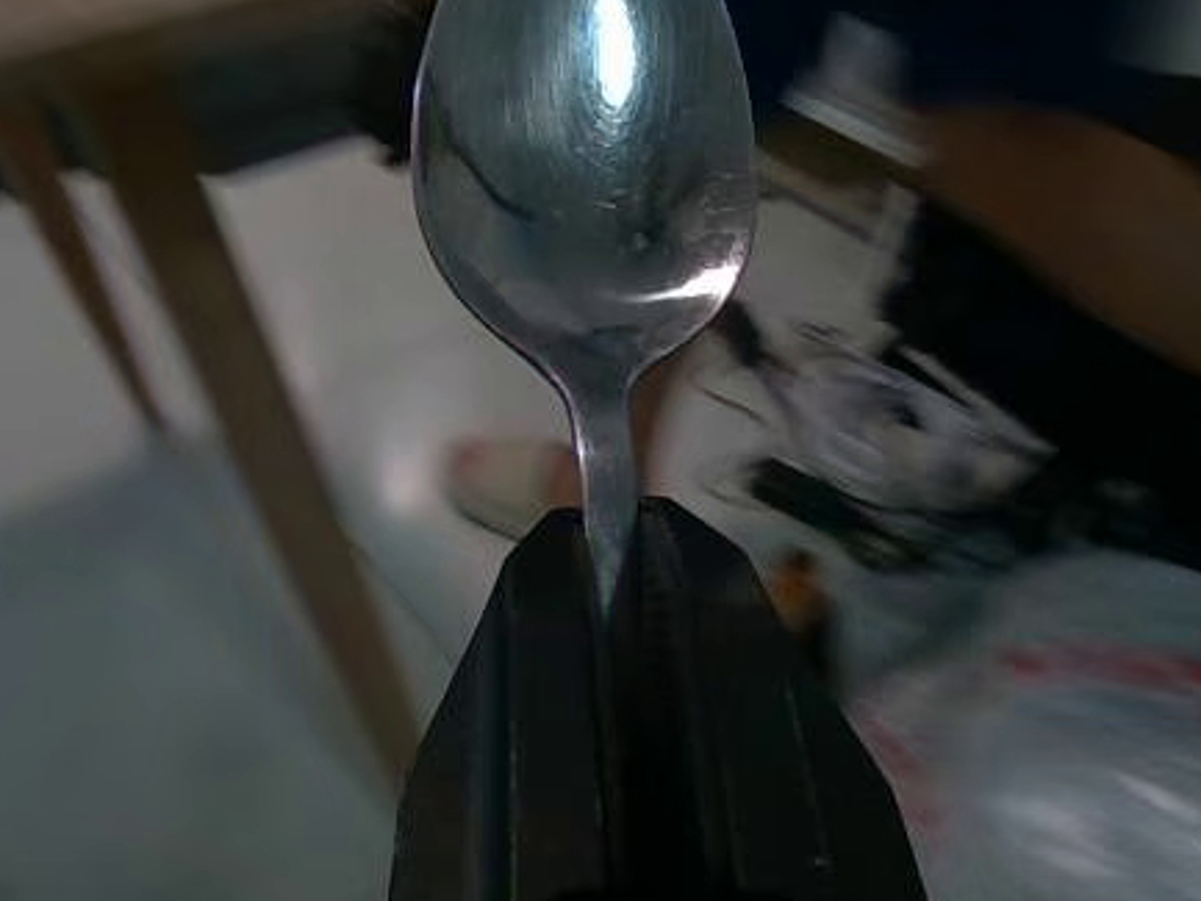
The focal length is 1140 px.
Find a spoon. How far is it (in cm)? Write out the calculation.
Position in the image: (583, 126)
Edge pixels: (426, 239), (752, 217)
Apparent span = √((752 − 426)² + (239 − 217)²) = 327 px
Actual span ≈ 3.7 cm
Depth = focal length × actual span / apparent span = 1140 × 3.7 / 327 = 12.9 cm
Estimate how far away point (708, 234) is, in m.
0.126
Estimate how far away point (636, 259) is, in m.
0.122
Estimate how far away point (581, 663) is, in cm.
7.8
